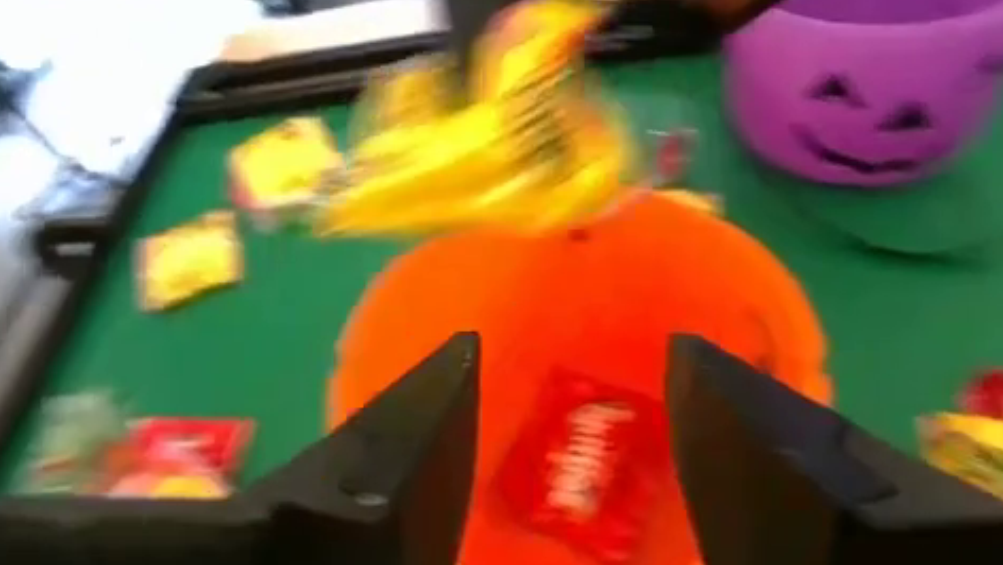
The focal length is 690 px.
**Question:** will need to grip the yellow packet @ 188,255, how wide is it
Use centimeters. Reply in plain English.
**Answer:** The span of the yellow packet @ 188,255 from edge to edge is 8.5cm.

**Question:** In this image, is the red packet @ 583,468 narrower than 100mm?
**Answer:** Yes.

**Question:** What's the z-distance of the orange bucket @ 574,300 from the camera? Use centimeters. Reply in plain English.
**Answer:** The orange bucket @ 574,300 lies at roughly 35.0cm from the camera.

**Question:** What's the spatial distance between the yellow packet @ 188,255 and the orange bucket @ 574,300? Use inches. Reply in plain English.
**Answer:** Straight-line distance, the yellow packet @ 188,255 to the orange bucket @ 574,300: 13.0in.

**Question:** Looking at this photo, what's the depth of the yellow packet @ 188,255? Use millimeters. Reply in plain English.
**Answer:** The distance from the camera to the yellow packet @ 188,255 is 531mm.

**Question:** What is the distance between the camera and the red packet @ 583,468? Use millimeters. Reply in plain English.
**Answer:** The red packet @ 583,468 sits 348mm from the camera.

